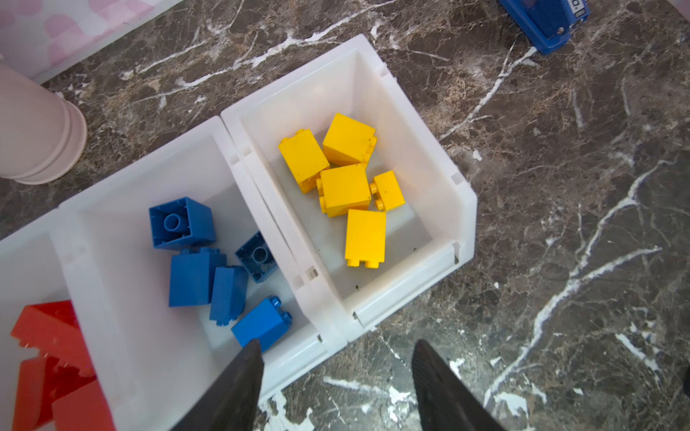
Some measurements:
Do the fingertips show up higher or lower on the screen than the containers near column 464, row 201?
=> lower
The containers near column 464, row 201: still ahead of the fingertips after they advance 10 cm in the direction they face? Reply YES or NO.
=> NO
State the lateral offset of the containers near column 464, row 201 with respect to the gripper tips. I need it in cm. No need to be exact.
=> 9 cm to the right
